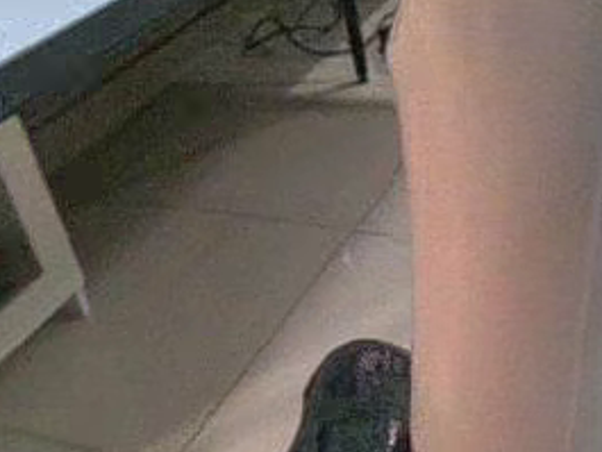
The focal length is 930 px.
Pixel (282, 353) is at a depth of 113.8 cm.
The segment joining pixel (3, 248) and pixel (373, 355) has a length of 112.6 cm.
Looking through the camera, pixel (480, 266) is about 5.6 cm away.
